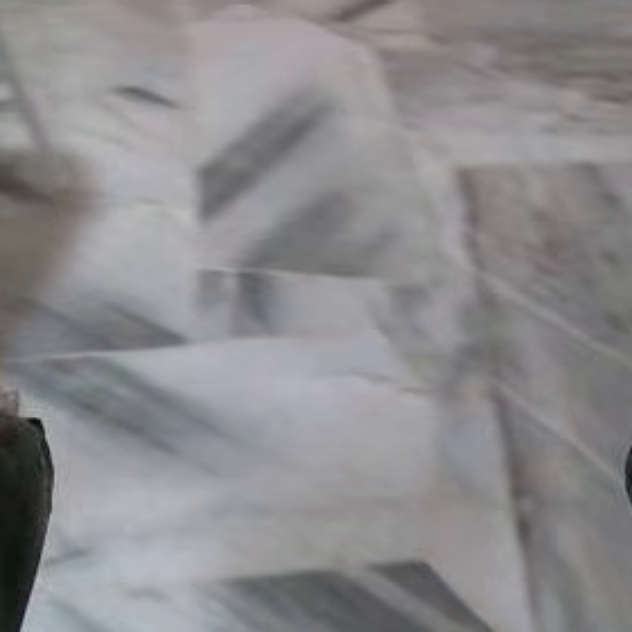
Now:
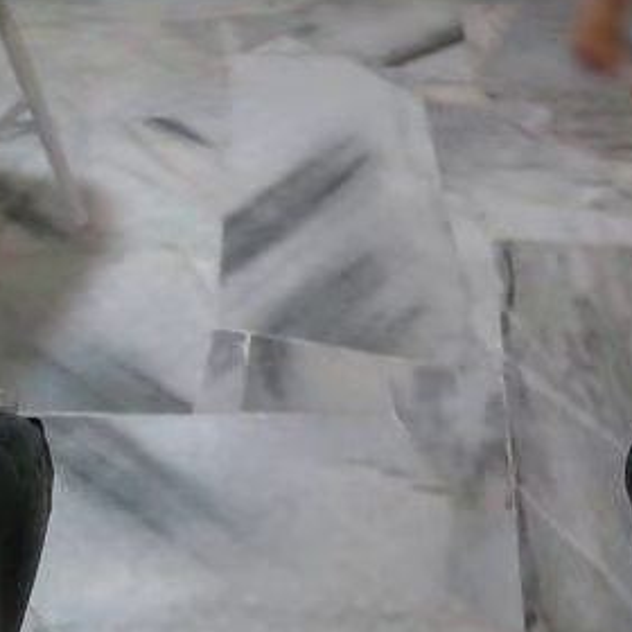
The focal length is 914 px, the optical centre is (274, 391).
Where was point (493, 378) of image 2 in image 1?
[463, 289]
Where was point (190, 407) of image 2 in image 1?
[183, 339]
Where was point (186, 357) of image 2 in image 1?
[174, 296]
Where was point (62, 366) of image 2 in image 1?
[59, 315]
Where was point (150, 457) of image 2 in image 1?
[150, 386]
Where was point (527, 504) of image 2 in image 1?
[504, 395]
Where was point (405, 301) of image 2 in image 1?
[375, 229]
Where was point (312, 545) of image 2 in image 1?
[309, 448]
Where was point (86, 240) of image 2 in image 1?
[70, 201]
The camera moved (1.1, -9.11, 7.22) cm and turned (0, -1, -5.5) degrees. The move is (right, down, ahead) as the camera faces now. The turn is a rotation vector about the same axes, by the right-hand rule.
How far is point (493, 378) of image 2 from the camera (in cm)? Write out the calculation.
In image 1: (463, 289)
Lens distortion: small
With the camera's turn undone = (463, 289) rotated by (0, 1, 5.5) degrees = (489, 308)
Shift in y = 308 − 378 = -70 px
Pixels from centre = 308 − 391 = -83 px
Depth = (focal length × move down − pixels from centre × move ahead) ÷ shift = (914 × (-9.11) − (-83) × 7.22) ÷ (-70) = (-8326.54 − (-599.26)) ÷ (-70) = -7727.28 ÷ (-70) = 110.4 cm
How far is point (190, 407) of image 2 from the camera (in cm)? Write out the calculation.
In image 1: (183, 339)
Lens distortion: small
With the camera's turn undone = (183, 339) rotated by (0, 1, 5.5) degrees = (204, 331)
Shift in y = 331 − 407 = -76 px
Pixels from centre = 331 − 391 = -60 px
Depth = (focal length × move down − pixels from centre × move ahead) ÷ shift = (914 × (-9.11) − (-60) × 7.22) ÷ (-76) = (-8326.54 − (-433.2)) ÷ (-76) = -7893.34 ÷ (-76) = 103.9 cm
